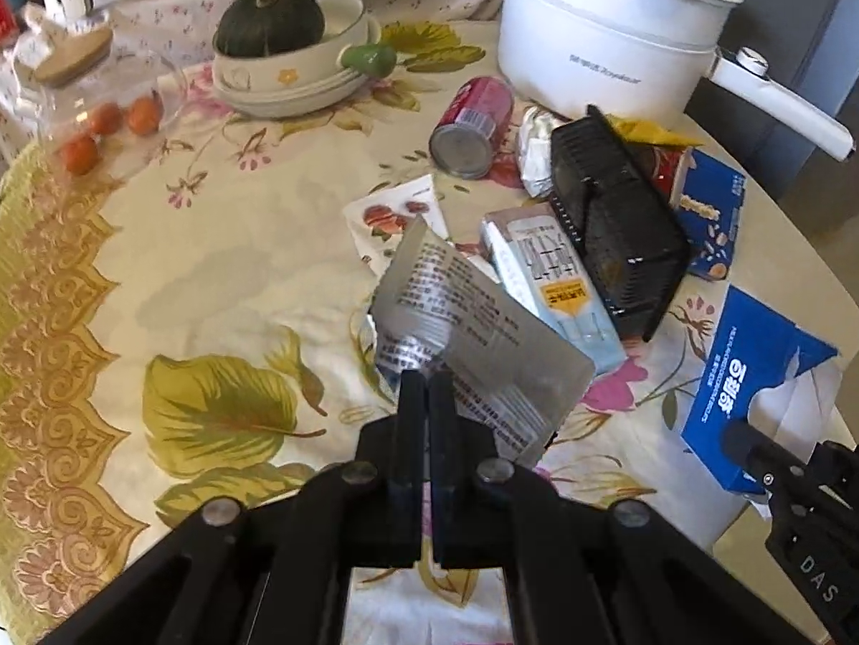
| the red can at (466, 141) est. width | 1.9 in |
| the white electric pot at (614, 21) observed depth | 11.2 in |
| measured distance the red can at (466, 141) to the white electric pot at (614, 21) | 6.4 in |
| depth at the red can at (466, 141) | 12.2 in |
